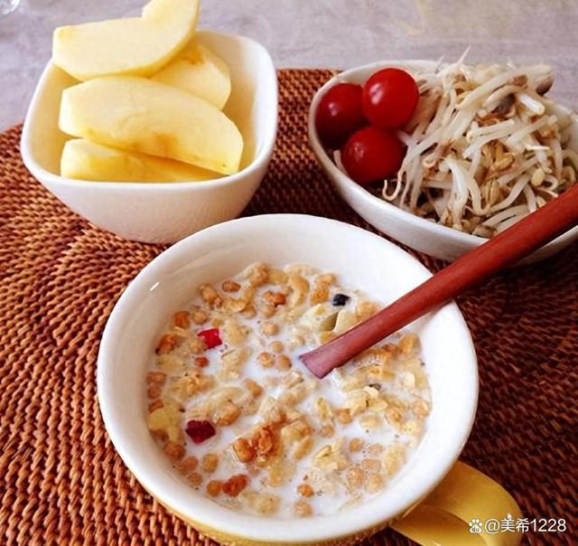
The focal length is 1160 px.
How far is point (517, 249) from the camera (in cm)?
41.2
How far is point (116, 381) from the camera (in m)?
0.387
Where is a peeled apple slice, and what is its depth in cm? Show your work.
Location: (151, 121)
Edge pixels: (62, 98), (241, 146)
Size in pixels = √((241 − 62)² + (146 − 98)²) = 185 px
Real size ≈ 7.3 cm
Distance = focal length × real size ÷ size in pixels = 1160 × 7.3 ÷ 185 = 45.8 cm
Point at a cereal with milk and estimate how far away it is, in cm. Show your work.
Location: (277, 401)
Edge pixels: (155, 355), (418, 442)
Size in pixels = √((418 − 155)² + (442 − 355)²) = 277 px
Real size ≈ 9.6 cm
Distance = focal length × real size ÷ size in pixels = 1160 × 9.6 ÷ 277 = 40.2 cm
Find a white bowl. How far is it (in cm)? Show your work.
Location: (163, 198)
Edge pixels: (46, 187), (275, 124)
Size in pixels = √((275 − 46)² + (187 − 124)²) = 238 px
Real size ≈ 9.5 cm
Distance = focal length × real size ÷ size in pixels = 1160 × 9.5 ÷ 238 = 46.3 cm
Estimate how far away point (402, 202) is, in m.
0.494
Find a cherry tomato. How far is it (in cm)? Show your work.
Location: (340, 114)
Edge pixels: (327, 145), (351, 83)
Size in pixels = √((351 − 327)² + (145 − 83)²) = 66 px
Real size ≈ 2.9 cm
Distance = focal length × real size ÷ size in pixels = 1160 × 2.9 ÷ 66 = 51.0 cm
